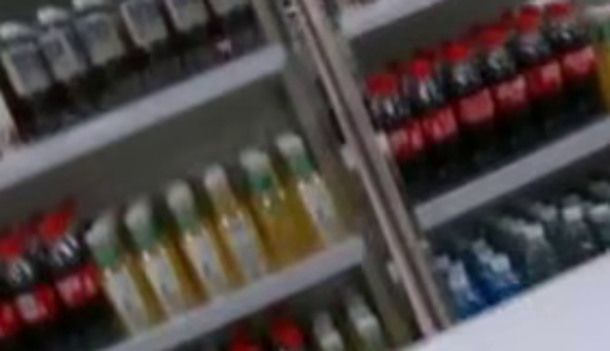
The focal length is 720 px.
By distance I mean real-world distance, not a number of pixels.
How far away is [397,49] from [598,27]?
1.322 feet

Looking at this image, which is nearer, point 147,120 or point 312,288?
point 147,120

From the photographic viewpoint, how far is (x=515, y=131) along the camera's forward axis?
1290 millimetres

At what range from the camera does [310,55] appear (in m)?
1.126

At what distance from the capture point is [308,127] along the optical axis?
4.066 feet

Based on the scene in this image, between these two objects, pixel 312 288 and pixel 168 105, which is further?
pixel 312 288

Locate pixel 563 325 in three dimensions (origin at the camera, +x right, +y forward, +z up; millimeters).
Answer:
(171, 466, -99)

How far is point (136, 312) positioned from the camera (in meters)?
1.206

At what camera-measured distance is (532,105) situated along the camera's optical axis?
1.290 metres

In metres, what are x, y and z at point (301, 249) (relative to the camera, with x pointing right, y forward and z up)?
(-0.005, 1.244, -0.129)

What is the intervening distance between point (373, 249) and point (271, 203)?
0.627 ft

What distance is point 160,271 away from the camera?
3.965ft

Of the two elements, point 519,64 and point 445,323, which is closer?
point 445,323

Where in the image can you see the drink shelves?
(177, 125)

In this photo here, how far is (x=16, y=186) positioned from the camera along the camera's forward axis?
1.463 m

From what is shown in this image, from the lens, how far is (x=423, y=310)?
1169mm

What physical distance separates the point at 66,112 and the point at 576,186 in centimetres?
102.4

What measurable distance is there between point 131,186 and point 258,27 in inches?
18.43
